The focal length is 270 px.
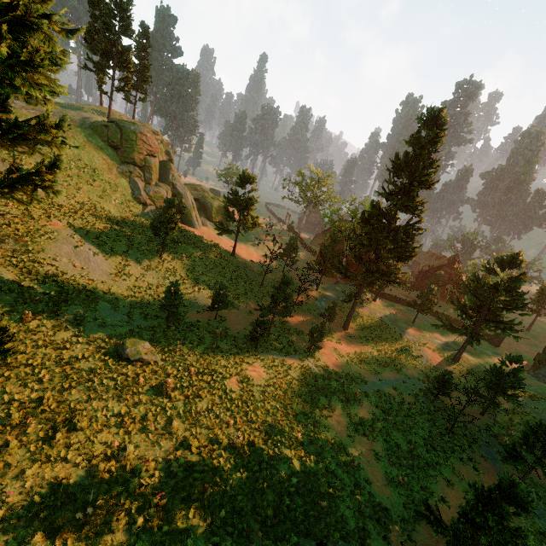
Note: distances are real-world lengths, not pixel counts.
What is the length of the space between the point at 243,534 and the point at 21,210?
83.0ft

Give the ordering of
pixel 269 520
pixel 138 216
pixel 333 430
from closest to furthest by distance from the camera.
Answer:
pixel 269 520 < pixel 333 430 < pixel 138 216

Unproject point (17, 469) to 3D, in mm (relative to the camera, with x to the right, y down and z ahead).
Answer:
(-7904, 6083, 8445)

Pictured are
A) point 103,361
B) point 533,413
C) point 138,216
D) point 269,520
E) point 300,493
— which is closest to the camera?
point 269,520

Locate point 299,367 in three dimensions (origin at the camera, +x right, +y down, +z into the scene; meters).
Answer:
(2.15, 7.79, 22.55)

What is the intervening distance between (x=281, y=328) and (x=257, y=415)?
45.3ft

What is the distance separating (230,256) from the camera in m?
37.5

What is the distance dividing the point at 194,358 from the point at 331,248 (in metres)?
25.8

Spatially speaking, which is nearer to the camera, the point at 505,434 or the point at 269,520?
the point at 269,520

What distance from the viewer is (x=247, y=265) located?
131 feet

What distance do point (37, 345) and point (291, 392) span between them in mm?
14784

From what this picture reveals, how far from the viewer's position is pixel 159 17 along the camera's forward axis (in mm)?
76500

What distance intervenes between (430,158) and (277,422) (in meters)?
26.6

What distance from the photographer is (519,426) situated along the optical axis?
75.9 feet

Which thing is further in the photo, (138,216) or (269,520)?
(138,216)

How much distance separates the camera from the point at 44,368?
12461 millimetres

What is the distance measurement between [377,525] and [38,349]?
18.3m

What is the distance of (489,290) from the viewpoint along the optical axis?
94.8 feet

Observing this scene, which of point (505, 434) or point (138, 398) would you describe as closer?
point (138, 398)

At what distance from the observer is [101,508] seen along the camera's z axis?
828cm

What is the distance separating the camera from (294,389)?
1947cm

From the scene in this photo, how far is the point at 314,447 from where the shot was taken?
15500 mm

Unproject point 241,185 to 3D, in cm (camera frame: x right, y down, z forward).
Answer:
(-394, -1106, 3453)
